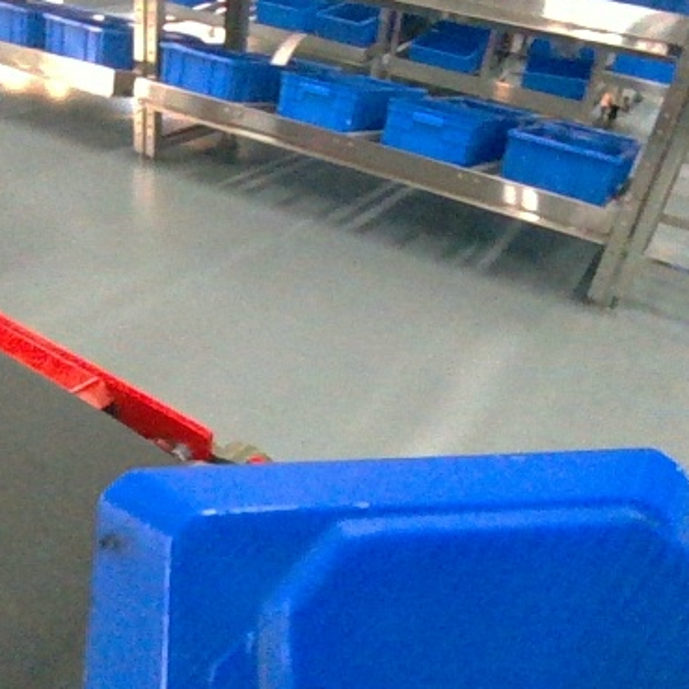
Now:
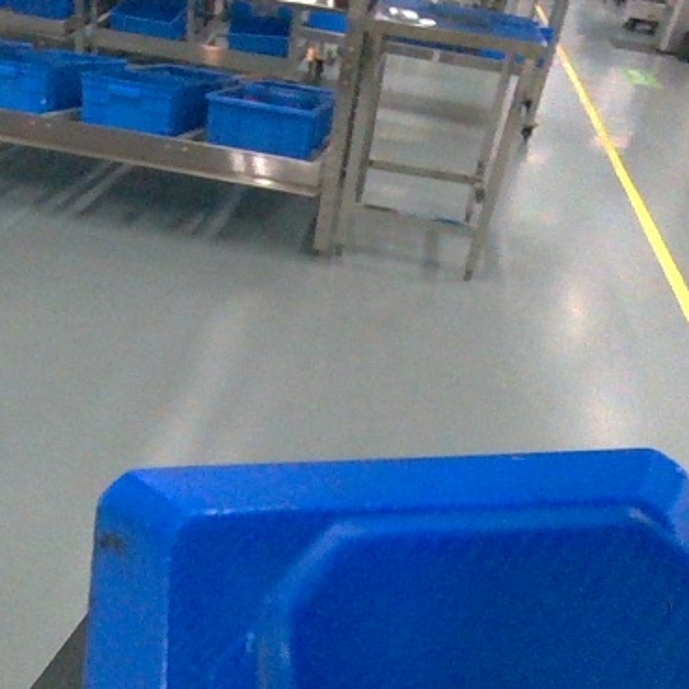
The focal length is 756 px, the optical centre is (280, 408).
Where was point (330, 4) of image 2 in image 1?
[658, 50]
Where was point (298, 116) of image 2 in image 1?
[600, 161]
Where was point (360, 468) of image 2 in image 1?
on the gripper
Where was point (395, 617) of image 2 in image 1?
on the gripper
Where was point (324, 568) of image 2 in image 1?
on the gripper
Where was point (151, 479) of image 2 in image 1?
on the gripper
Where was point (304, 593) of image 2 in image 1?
on the gripper
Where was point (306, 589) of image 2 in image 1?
on the gripper
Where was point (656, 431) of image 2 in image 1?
out of view
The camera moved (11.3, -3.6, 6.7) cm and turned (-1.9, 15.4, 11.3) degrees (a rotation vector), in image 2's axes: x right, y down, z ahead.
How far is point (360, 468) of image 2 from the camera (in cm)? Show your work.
In image 1: it moves with the camera, so can't triangulate
Depth by eye ≈ 7.0 cm
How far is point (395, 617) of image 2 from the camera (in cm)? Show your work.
In image 1: it moves with the camera, so can't triangulate
Depth by eye ≈ 5.9 cm
